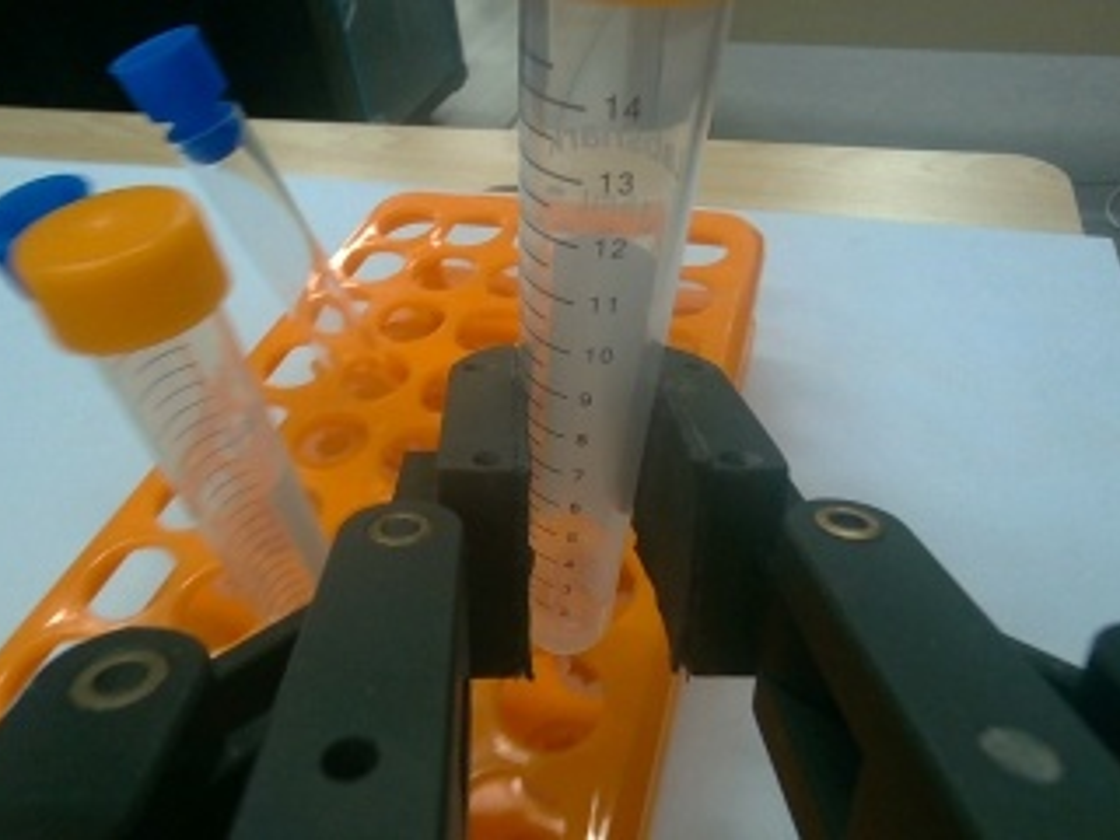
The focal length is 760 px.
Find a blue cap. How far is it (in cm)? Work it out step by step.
Location: (166, 71)
Edge pixels: (153, 117), (222, 75)
Span in pixels = √((222 − 153)² + (117 − 75)²) = 81 px
True span ≈ 1.4 cm
Depth = focal length × true span ÷ span in pixels = 760 × 1.4 ÷ 81 = 13.1 cm
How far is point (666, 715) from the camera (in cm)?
12.6
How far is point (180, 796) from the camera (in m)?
0.053
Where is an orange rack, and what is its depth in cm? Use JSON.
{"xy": [568, 726], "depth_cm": 12.2}
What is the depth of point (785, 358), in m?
0.249
